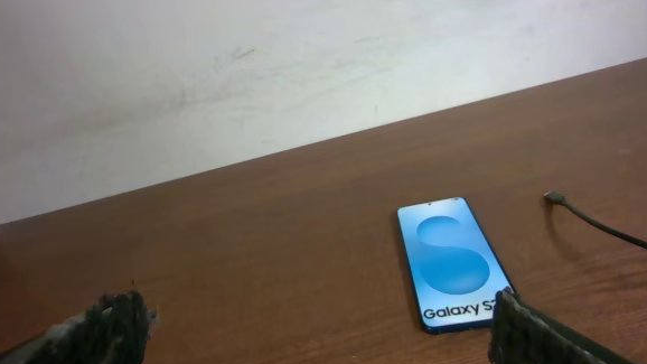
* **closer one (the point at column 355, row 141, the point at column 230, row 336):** the point at column 230, row 336
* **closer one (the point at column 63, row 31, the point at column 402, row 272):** the point at column 402, row 272
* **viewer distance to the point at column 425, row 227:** 0.36 m
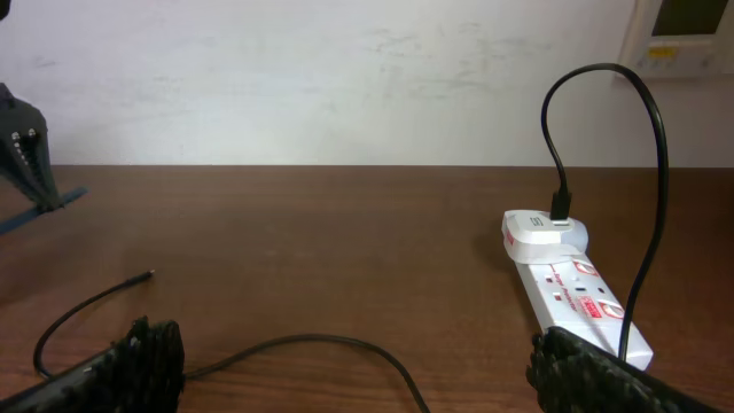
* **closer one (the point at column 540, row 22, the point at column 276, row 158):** the point at column 540, row 22
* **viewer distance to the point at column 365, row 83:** 0.57 m
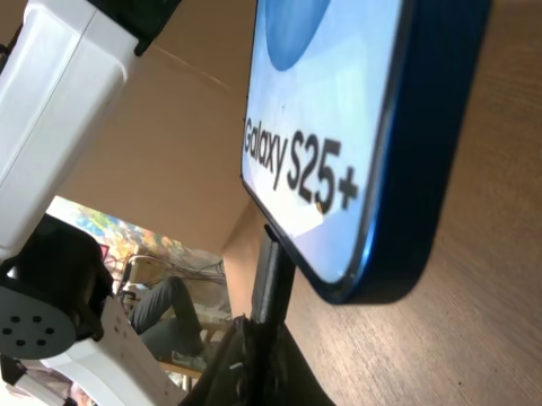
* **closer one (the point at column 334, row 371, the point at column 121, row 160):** the point at column 334, row 371
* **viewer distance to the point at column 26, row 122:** 0.20 m
